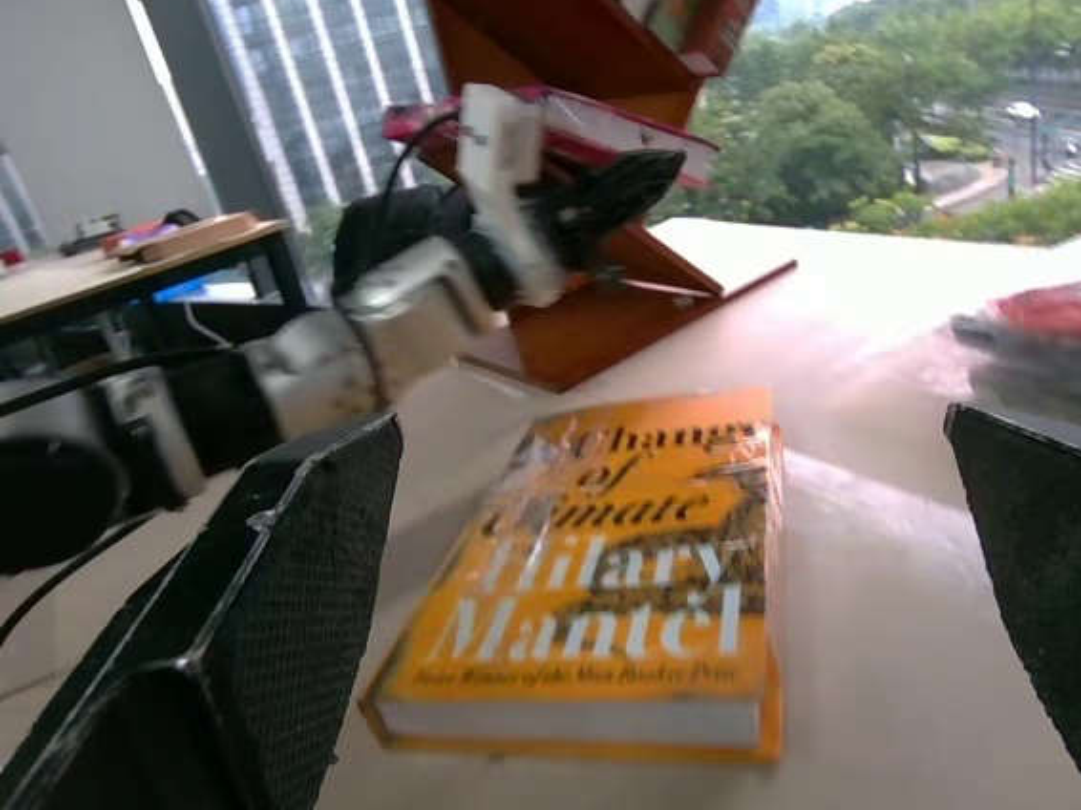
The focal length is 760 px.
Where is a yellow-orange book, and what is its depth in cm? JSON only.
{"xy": [600, 614], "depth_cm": 26.0}
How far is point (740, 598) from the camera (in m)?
0.25
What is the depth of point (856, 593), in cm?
27.3
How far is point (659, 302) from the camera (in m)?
0.60
